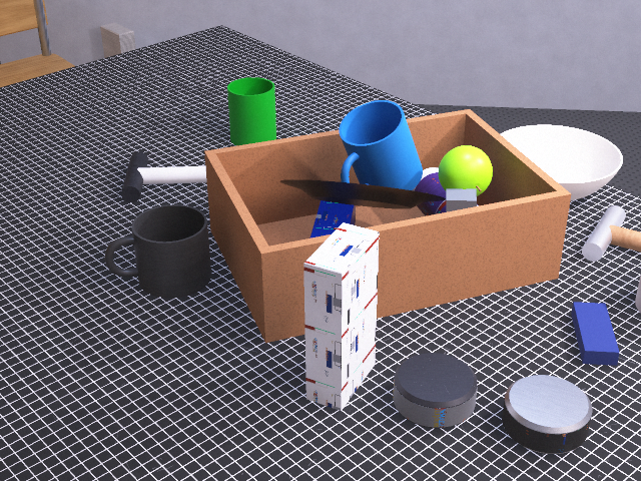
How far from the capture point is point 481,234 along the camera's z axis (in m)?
1.09

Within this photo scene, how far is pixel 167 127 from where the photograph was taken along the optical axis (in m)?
1.55

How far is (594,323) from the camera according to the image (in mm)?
1060

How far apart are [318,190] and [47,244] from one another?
386mm

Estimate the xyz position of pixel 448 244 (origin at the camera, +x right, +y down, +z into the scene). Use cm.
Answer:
(14.7, 0.4, 108.0)

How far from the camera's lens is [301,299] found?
1049mm

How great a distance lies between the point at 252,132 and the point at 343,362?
2.030 feet

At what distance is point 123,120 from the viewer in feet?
5.17

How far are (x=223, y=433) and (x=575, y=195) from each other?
621 mm

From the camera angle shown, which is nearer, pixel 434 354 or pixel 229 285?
pixel 434 354

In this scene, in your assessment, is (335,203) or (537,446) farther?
(335,203)

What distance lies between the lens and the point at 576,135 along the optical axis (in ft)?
4.60

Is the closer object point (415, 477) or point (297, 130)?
point (415, 477)

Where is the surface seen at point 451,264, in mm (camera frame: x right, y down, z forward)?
(153, 28, 1097)

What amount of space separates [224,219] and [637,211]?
0.58m

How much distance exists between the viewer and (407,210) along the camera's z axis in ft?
4.29

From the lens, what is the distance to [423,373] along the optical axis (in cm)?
96.2
